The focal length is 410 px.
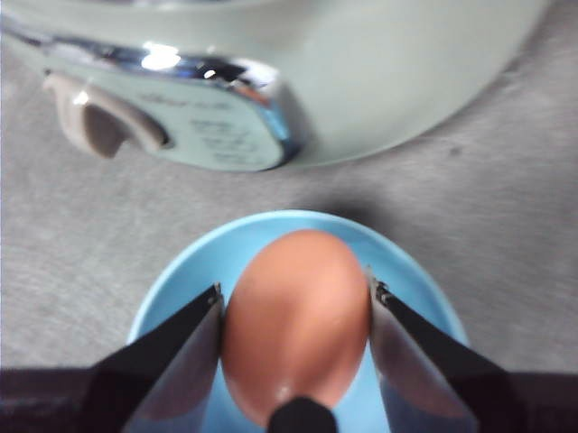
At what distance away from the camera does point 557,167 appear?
195mm

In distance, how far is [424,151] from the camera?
205mm

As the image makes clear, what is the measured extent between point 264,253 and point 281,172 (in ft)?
0.313

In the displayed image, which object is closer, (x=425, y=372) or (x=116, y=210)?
(x=425, y=372)

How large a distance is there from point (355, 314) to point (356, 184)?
105 mm

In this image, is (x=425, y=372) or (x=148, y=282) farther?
(x=148, y=282)

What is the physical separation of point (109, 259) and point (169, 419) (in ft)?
0.498

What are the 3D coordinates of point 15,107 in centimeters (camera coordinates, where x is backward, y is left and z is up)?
(-24.3, 16.7, 6.4)

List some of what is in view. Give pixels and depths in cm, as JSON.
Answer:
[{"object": "egg", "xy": [297, 316], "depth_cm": 10.4}, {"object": "plate", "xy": [176, 275], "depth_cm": 15.1}]

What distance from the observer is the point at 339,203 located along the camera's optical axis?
0.205 meters

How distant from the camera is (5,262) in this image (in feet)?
0.738

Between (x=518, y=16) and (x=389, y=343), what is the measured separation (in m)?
0.120

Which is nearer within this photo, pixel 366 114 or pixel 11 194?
pixel 366 114

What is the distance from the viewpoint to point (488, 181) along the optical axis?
0.651ft

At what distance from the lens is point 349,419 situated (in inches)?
6.89

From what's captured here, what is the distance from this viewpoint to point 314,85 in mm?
109

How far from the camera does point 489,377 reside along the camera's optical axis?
6.8 cm

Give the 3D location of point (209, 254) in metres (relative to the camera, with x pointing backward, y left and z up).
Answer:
(-0.155, 0.033, -0.015)
